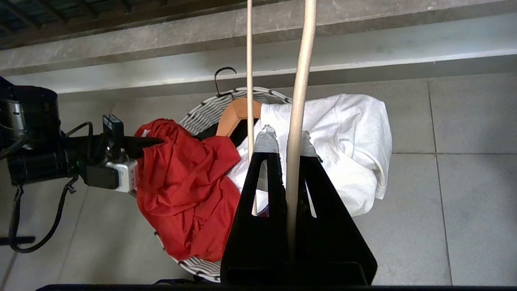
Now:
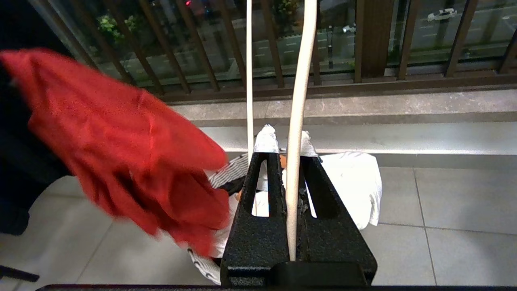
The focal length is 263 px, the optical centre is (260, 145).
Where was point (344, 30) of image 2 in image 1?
out of view
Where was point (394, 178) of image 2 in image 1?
[402, 95]
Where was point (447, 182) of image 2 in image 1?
[469, 95]
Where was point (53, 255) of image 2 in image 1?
[43, 214]
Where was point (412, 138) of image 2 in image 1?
[431, 42]
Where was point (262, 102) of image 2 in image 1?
[227, 12]
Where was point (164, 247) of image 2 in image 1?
hidden
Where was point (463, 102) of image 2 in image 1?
out of view
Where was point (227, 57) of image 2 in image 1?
out of view
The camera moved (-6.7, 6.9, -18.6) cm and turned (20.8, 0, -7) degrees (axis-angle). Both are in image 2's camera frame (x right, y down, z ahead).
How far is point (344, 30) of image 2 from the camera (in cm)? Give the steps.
Same point in image 1: out of view, so can't triangulate
Estimated depth ≈ 76.7 cm
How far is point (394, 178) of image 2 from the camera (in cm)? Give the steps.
Same point in image 1: (402, 95)
Lens distortion: small
Without the rotation = (402, 95) rotated by (-20.8, 0, 7) degrees = (403, 209)
Parallax in y = 209 − 178 = 31 px
Pixels from centre = 209 − 145 = 64 px
Depth = (focal length × move down − pixels from centre × move ahead) ÷ parallax = (263 × 6.9 − 64 × (-18.6)) ÷ 31 = (1814.7 − (-1190.4)) ÷ 31 = 3005.1 ÷ 31 = 96.9 cm
